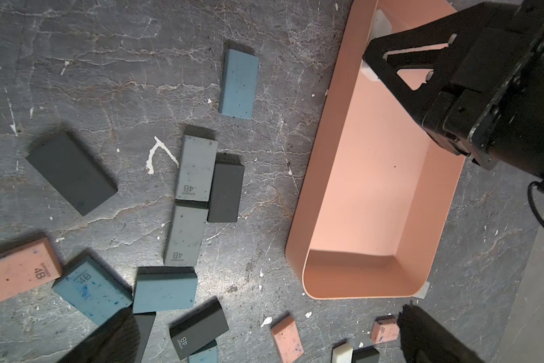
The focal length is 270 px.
(1) Would the blue eraser near x=239, y=67 have a smaller row number than the white eraser near x=344, y=351 in an image array where row 0 is the top?
Solution: Yes
(2) If this photo were mirrored horizontally, would the white eraser near x=344, y=351 appear to the right or left of the blue eraser near x=239, y=67?
Solution: Left
(3) Tap the blue eraser near x=239, y=67 on its left side, camera view. Does the blue eraser near x=239, y=67 end up closer or farther, relative to the white eraser near x=344, y=351?
Solution: Closer
(4) Leaving out the nearer of the white eraser near x=344, y=351 and the blue eraser near x=239, y=67 to the camera, is the white eraser near x=344, y=351 the one left?
Solution: Yes
